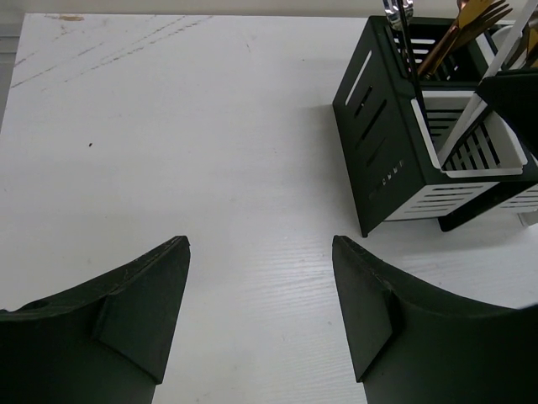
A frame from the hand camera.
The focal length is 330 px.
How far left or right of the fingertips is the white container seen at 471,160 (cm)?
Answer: Right: 20.4 centimetres
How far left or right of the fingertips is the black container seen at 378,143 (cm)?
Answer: Right: 11.0 centimetres
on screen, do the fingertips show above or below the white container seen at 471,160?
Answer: Below
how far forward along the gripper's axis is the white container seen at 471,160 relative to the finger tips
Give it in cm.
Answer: About 15.6 centimetres
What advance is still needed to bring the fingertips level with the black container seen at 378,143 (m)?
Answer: About 0.166 metres
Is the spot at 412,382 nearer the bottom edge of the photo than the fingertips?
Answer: Yes
